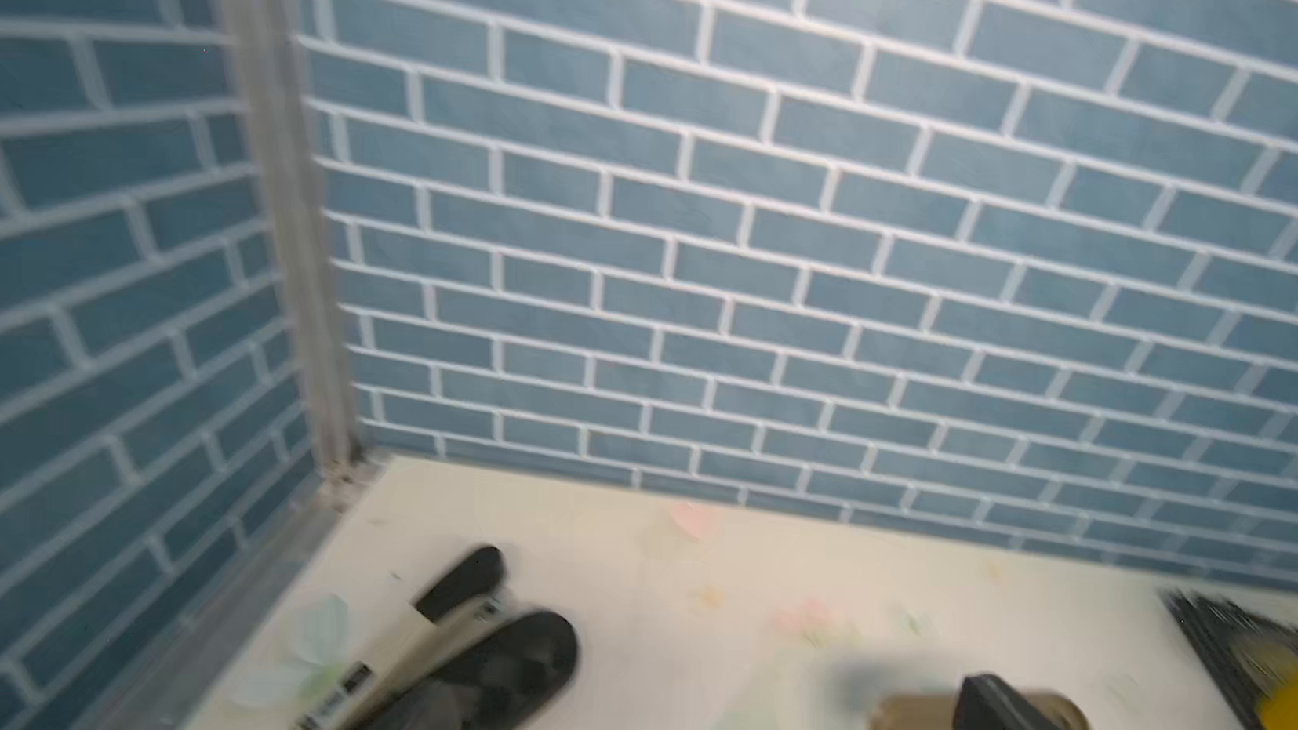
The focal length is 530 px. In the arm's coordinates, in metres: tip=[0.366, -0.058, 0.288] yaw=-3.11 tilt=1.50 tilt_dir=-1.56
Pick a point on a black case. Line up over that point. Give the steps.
Black case: pixel (509, 663)
Going straight down, the gripper lands: below the picture
Gap right in the picture ≈ -0.076 m
Gap up in the picture ≈ 0.158 m
Picture right, in the arm's axes = (cos(yaw), sin(yaw)) = (cos(-3.11), sin(-3.11)) = (-1.000, -0.032)
Picture up, in the arm's axes = (-sin(yaw), cos(yaw)) = (0.032, -1.000)
Move = gap right × picture right + gap up × picture up = -0.076 × (-1.000, -0.032) + 0.158 × (0.032, -1.000) = (0.081, -0.156) m
Goal = tip + move = (0.366, -0.058) + (0.081, -0.156) = (0.447, -0.214) m
Length of the move = √(0.081² + (-0.156)²) = 0.176 m
Lined up before the move (within 0.02 m)? 0.176 ≥ 0.02, so no
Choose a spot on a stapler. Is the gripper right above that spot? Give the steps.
Stapler: pixel (395, 655)
Going straight down, the gripper lands: below the picture
Gap right in the picture ≈ -0.145 m
Gap up in the picture ≈ 0.151 m
Picture right, in the arm's axes = (cos(yaw), sin(yaw)) = (cos(-3.11), sin(-3.11)) = (-1.000, -0.032)
Picture up, in the arm's axes = (-sin(yaw), cos(yaw)) = (0.032, -1.000)
Move = gap right × picture right + gap up × picture up = -0.145 × (-1.000, -0.032) + 0.151 × (0.032, -1.000) = (0.150, -0.146) m
Goal = tip + move = (0.366, -0.058) + (0.150, -0.146) = (0.516, -0.204) m
Length of the move = √(0.150² + (-0.146)²) = 0.209 m
Lined up (within 0.02 m)? 0.209 ≥ 0.02, so no
